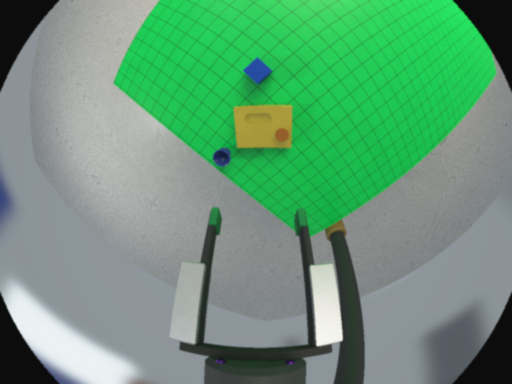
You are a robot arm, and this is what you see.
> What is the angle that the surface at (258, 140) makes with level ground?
0 degrees
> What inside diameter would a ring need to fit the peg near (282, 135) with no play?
3.5 centimetres
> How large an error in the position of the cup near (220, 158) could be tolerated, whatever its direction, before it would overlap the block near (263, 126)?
2.7 centimetres
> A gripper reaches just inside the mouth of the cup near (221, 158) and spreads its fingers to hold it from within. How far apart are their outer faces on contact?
4.6 centimetres
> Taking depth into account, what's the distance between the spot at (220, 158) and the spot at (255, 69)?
27.5 centimetres
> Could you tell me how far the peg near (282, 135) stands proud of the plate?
0.7 centimetres
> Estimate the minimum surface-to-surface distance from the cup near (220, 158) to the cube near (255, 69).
19.8 centimetres
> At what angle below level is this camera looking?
54 degrees
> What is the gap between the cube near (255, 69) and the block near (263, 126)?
5.8 centimetres
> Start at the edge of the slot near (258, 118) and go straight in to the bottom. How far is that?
0.5 centimetres
